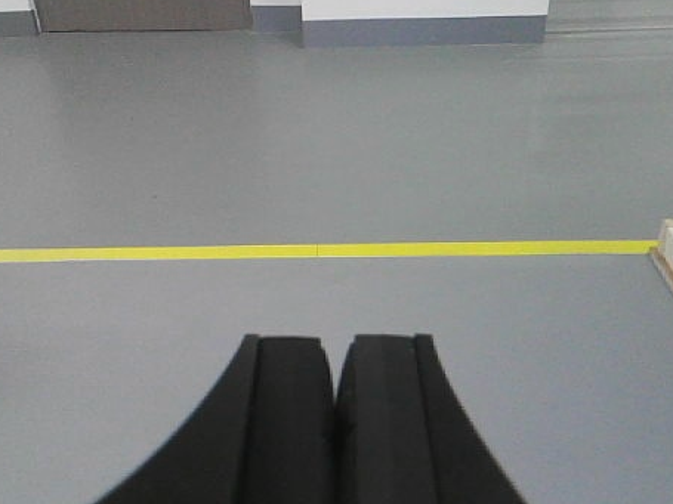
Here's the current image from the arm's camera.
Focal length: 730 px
Prompt: Give me the range from the camera to the grey floor located at 330,144.
Response: roughly 2.18m

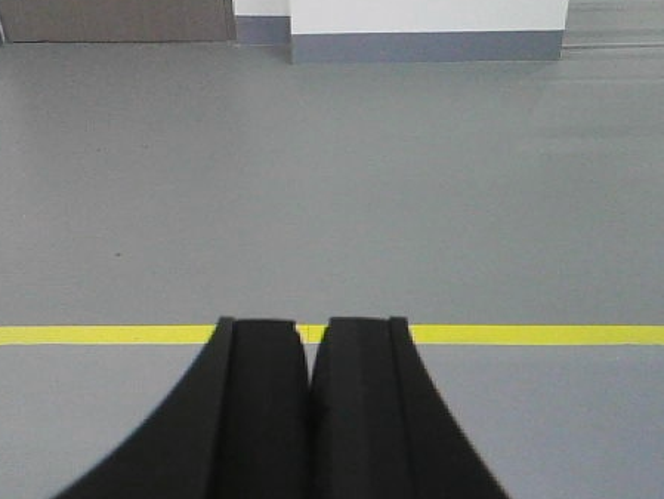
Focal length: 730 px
Prompt: Give me the range from the camera to the grey floor located at 303,185.
Response: roughly 1.90m

